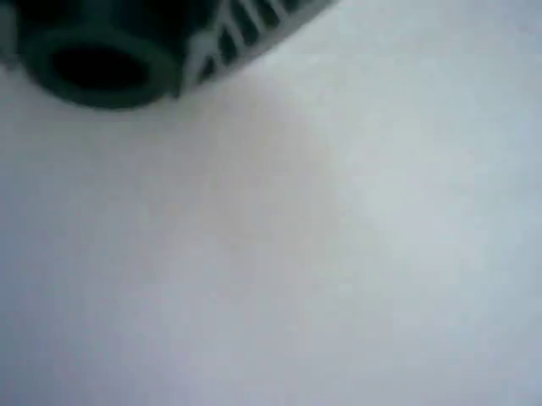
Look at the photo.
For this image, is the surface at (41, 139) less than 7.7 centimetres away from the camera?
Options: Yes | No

No

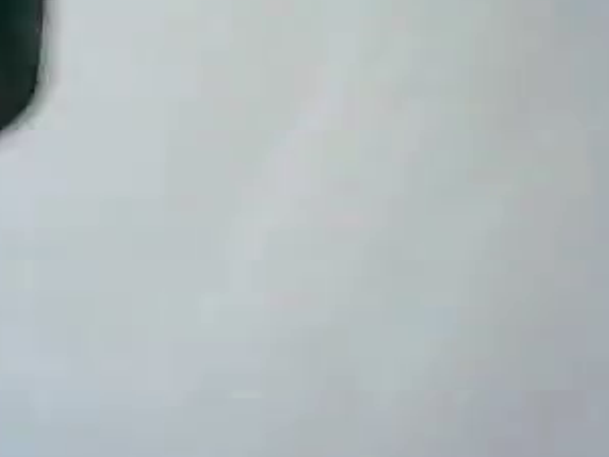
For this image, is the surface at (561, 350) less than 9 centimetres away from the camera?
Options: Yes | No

No

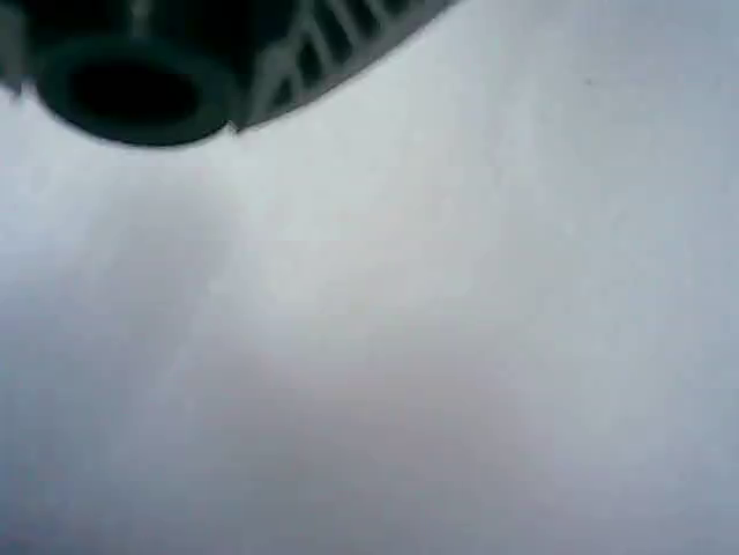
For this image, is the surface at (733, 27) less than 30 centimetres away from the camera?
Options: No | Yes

Yes

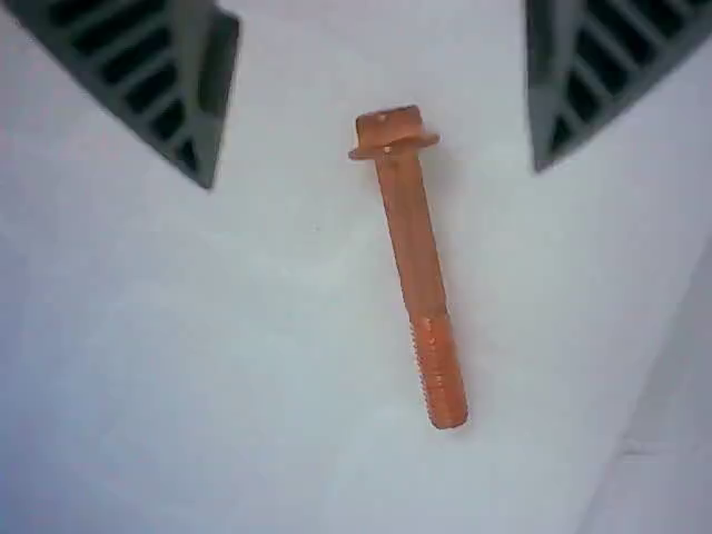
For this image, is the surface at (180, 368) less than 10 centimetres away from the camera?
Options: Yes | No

No

